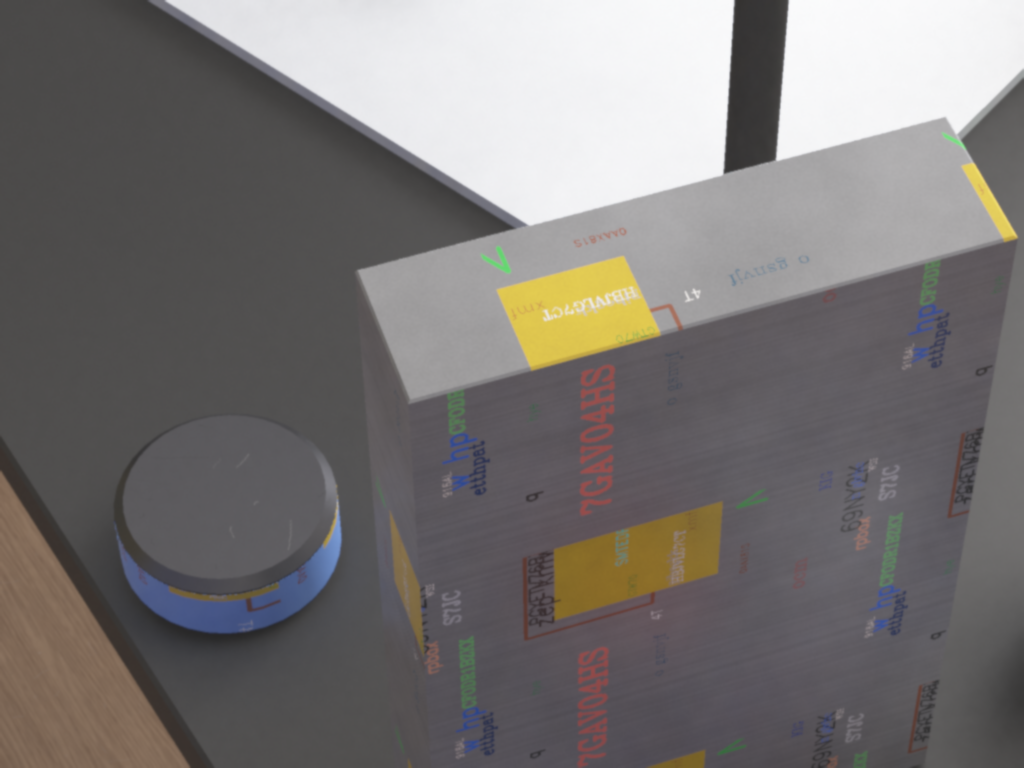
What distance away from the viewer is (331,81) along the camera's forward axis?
1339 mm

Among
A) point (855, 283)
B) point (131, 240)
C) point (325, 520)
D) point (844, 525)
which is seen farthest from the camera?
point (131, 240)

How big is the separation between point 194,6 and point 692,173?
0.241m

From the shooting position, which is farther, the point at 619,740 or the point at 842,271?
the point at 619,740

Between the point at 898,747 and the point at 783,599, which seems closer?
the point at 783,599

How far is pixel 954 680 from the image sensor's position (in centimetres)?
115.2

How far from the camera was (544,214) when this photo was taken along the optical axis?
1.289 metres

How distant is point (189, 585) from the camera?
3.752ft

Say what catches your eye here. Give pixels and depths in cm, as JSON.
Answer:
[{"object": "can", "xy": [228, 523], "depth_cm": 115.8}]

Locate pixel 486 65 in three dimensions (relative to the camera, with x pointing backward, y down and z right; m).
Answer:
(-1.343, -0.139, -0.011)

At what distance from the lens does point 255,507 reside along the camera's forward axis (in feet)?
3.813

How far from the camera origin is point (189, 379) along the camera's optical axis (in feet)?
4.087

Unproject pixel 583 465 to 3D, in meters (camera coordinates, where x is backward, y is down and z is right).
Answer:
(-0.915, 0.024, 0.021)

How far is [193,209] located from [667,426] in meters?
0.438

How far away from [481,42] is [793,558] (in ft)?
1.403

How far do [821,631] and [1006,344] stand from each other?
0.851 ft

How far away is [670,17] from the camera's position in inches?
53.56

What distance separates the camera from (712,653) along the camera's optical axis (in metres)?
1.021
